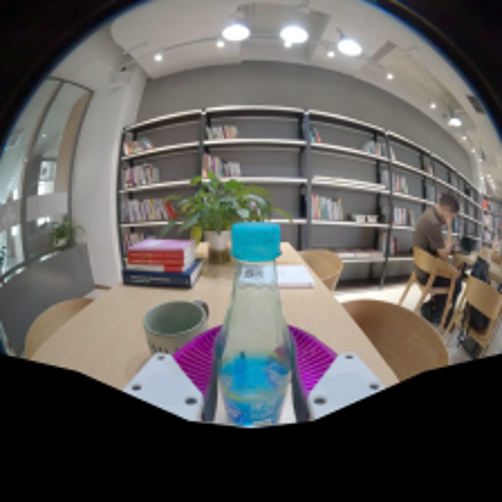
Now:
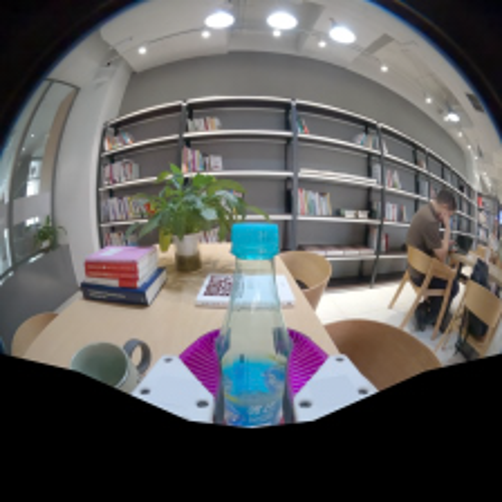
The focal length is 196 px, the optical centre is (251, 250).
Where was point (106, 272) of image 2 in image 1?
[151, 259]
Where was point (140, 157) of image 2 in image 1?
[159, 162]
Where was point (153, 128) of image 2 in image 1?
[172, 135]
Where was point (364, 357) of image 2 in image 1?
[372, 333]
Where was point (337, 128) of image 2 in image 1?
[347, 137]
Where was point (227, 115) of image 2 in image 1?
[244, 124]
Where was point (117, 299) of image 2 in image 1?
[161, 282]
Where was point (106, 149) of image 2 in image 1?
[126, 153]
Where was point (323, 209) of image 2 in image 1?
[335, 214]
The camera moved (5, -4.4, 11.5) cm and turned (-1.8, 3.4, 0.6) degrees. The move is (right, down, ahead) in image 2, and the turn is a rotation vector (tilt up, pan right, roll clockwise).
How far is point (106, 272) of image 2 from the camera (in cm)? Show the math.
In image 1: (151, 259)
Lens distortion: too large to triangulate
Depth ≈ 41.2 cm
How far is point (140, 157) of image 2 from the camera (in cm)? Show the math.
In image 1: (159, 162)
Lens distortion: too large to triangulate
Depth ≈ 183.0 cm
